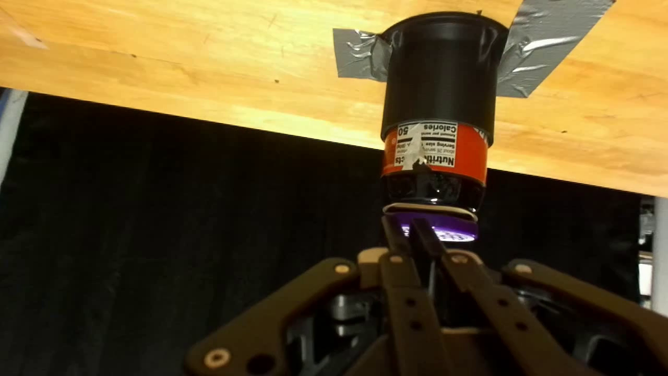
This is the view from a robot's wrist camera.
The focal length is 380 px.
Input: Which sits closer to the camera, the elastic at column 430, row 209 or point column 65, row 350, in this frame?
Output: elastic at column 430, row 209
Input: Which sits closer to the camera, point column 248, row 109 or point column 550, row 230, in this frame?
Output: point column 248, row 109
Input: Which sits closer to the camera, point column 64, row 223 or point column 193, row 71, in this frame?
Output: point column 193, row 71
